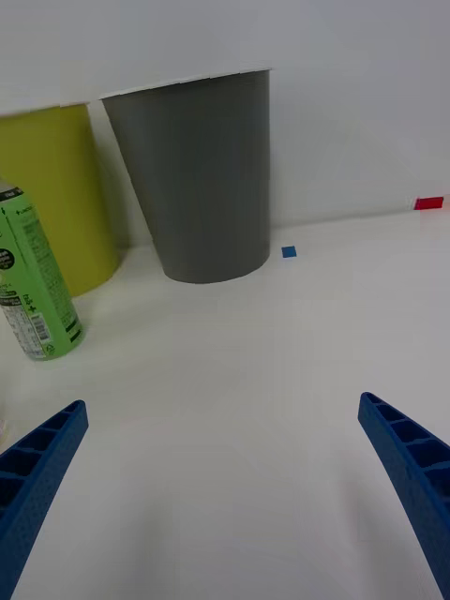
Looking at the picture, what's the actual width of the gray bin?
0.164m.
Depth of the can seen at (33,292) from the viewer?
0.340m.
